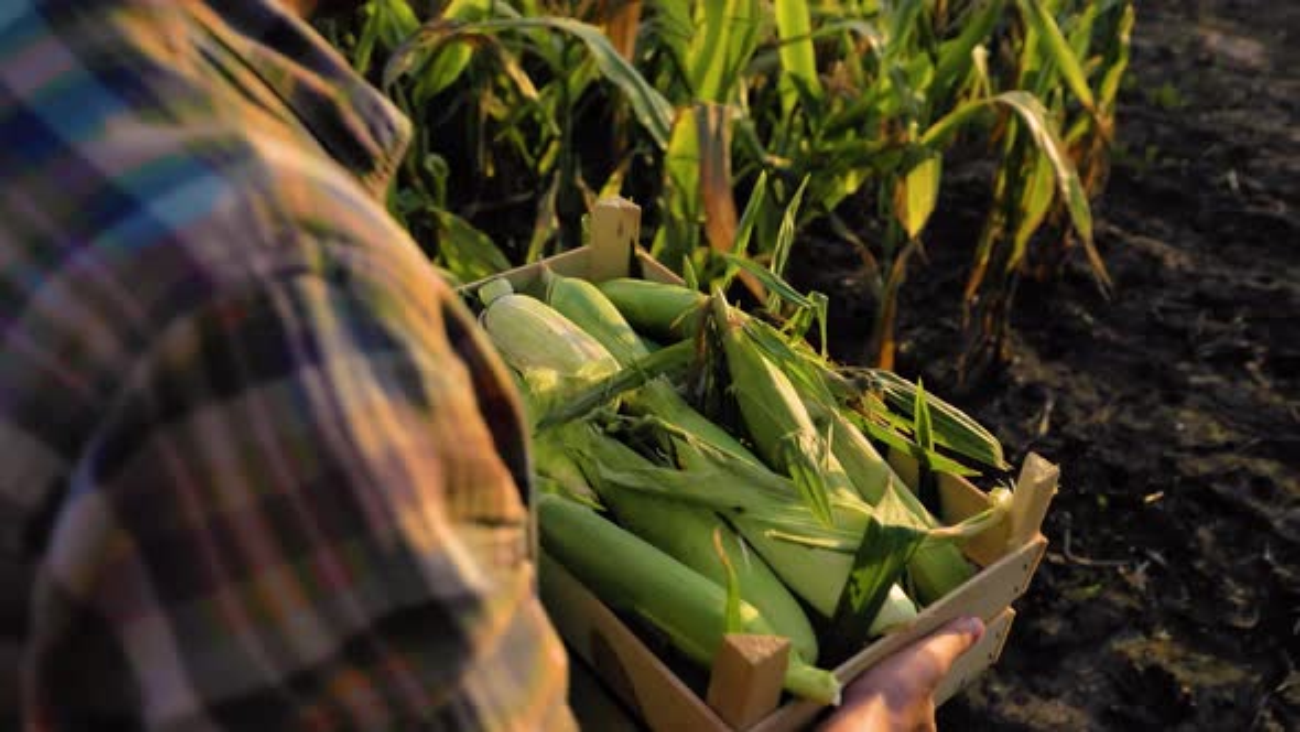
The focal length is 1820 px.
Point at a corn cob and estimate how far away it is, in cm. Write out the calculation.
Location: (659, 589)
Edges: (538, 514), (838, 700)
Apparent size = sqrt((838 - 538)**2 + (700 - 514)**2) = 353 px
Actual size ~ 23.4 cm
Depth = focal length * actual size / apparent size = 1820 * 23.4 / 353 = 120.6 cm
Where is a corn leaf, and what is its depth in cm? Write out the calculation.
Location: (1047, 148)
Edges: (979, 100), (1109, 285)
Apparent size = sqrt((1109 - 979)**2 + (285 - 100)**2) = 226 px
Actual size ~ 23.1 cm
Depth = focal length * actual size / apparent size = 1820 * 23.1 / 226 = 186.0 cm
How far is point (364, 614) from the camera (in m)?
0.789
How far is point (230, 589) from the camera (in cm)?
77.8
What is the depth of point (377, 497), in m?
0.782
